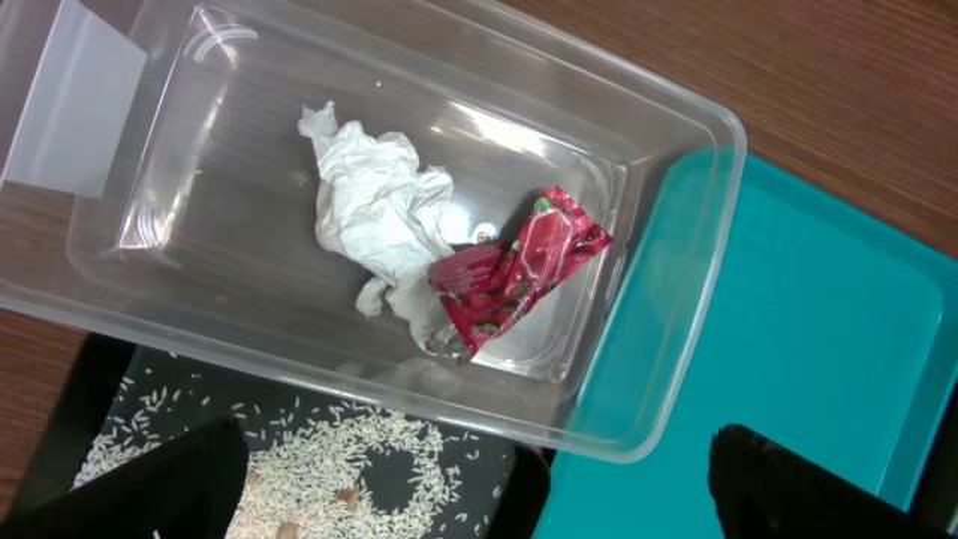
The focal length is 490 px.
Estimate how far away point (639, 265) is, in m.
0.331
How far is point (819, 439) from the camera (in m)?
0.386
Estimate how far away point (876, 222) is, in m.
0.376
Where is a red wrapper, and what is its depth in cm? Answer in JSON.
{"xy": [494, 279], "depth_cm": 28.8}
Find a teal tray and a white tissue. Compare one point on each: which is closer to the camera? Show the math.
Teal tray: at (824, 367), depth ≈ 38.5 cm
White tissue: at (380, 199), depth ≈ 26.2 cm
Depths: 26.2 < 38.5
Closer: white tissue
